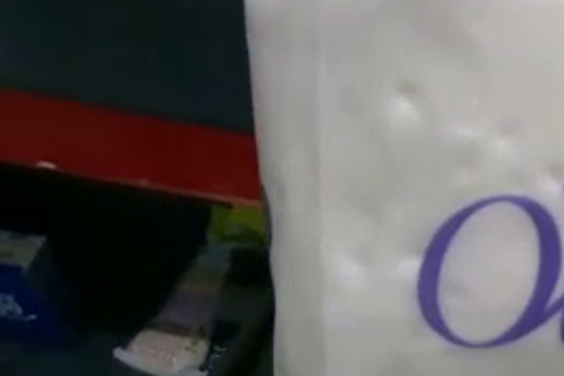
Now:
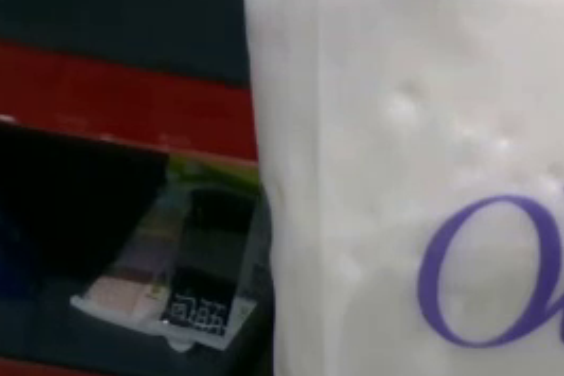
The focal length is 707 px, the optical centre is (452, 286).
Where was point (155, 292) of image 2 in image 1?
[194, 344]
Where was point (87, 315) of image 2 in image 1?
[127, 366]
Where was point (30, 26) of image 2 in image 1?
[114, 92]
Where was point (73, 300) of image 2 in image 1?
[115, 352]
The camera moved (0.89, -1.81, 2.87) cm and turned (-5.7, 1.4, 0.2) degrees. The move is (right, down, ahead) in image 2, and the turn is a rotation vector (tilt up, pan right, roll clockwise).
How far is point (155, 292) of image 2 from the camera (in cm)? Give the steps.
In image 1: (194, 344)
Lens distortion: small
Corrected for the turn = (194, 344) rotated by (5.7, -1.4, -0.2) degrees = (175, 275)
Shift in x = 175 - 155 = 20 px
Pixels from centre = 175 - 452 = -277 px
Depth = (focal length * move right - pixels from centre * move ahead) / shift = (707 * 0.89 - (-277) * 2.87) / 20 = (629.23 - (-794.99)) / 20 = 1424.22 / 20 = 71.2 cm
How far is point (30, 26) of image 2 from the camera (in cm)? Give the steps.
In image 1: (114, 92)
Lens distortion: small
Corrected for the turn = (114, 92) rotated by (5.7, -1.4, -0.2) degrees = (80, 12)
Shift in x = 80 - 30 = 50 px
Pixels from centre = 80 - 452 = -372 px
Depth = (focal length * move right - pixels from centre * move ahead) / shift = (707 * 0.89 - (-372) * 2.87) / 50 = (629.23 - (-1067.64)) / 50 = 1696.87 / 50 = 33.9 cm
